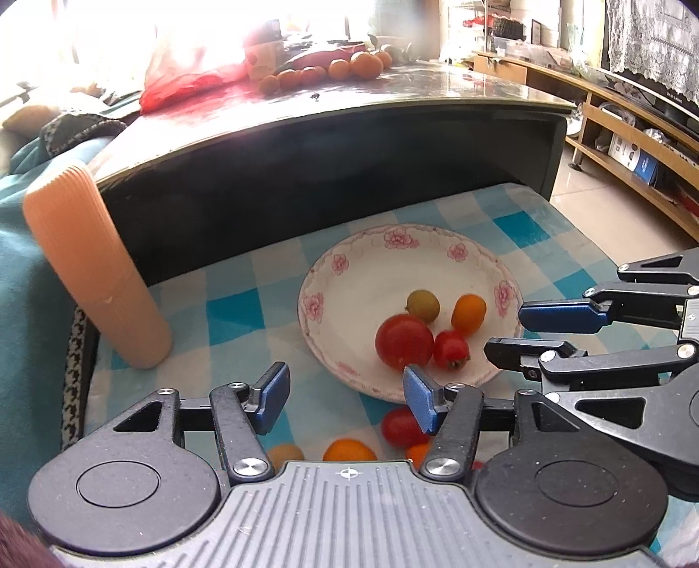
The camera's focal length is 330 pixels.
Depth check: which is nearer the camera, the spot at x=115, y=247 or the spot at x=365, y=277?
the spot at x=115, y=247
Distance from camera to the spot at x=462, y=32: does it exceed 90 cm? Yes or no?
yes
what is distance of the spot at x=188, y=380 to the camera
around 25.2 cm
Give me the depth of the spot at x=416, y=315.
around 25.9 cm
